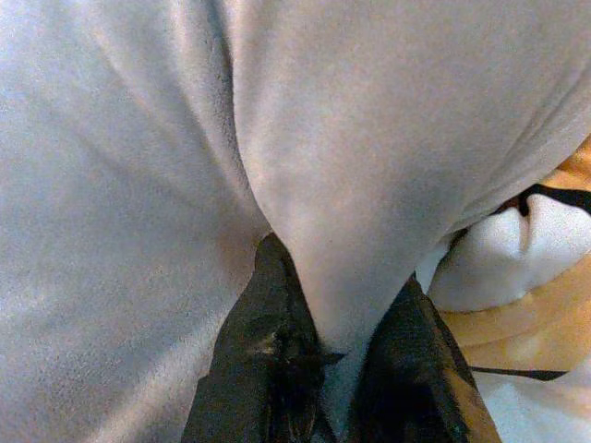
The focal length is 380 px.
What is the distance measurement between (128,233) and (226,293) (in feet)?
0.087

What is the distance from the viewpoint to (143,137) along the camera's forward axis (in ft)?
0.263

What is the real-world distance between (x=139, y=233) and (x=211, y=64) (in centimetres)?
4.1

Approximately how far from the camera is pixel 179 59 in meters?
0.074

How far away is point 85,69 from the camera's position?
79mm

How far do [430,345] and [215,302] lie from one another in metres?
0.051

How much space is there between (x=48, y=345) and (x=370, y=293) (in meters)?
0.069

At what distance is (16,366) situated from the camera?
7.7 centimetres

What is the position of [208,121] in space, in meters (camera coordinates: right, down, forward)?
(-0.018, -0.020, 0.076)

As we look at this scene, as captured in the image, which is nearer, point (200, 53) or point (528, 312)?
point (200, 53)

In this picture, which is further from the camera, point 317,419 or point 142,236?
point 142,236

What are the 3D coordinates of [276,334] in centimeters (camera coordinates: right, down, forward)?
(-0.3, 1.8, 6.0)

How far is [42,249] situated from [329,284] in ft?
0.212

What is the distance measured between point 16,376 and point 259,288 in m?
0.056

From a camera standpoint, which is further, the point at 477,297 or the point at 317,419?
the point at 477,297

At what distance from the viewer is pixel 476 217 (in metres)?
0.088

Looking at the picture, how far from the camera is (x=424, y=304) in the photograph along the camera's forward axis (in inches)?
2.48

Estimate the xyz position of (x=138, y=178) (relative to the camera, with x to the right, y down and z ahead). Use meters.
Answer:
(-0.035, -0.009, 0.084)

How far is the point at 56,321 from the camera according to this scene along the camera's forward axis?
0.081 metres

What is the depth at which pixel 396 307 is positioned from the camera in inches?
2.47

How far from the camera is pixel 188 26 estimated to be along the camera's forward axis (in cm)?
7.0
